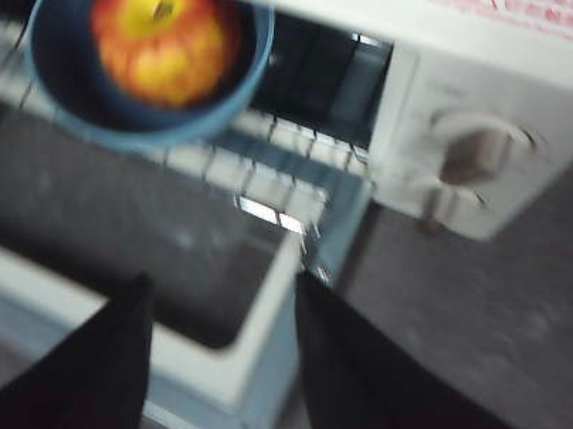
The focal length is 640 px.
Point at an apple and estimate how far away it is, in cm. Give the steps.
Location: (168, 36)
Edge pixels: (91, 13), (229, 68)
Size in the image = sqrt((229 - 91)**2 + (68 - 13)**2) = 149 px
Physical size ~ 6.9 cm
Depth = focal length * physical size / size in the image = 640 * 6.9 / 149 = 29.6 cm
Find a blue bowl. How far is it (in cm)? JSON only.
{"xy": [94, 108], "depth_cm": 31.2}
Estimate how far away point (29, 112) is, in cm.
43.4
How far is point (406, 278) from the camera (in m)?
0.37
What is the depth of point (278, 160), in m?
0.37
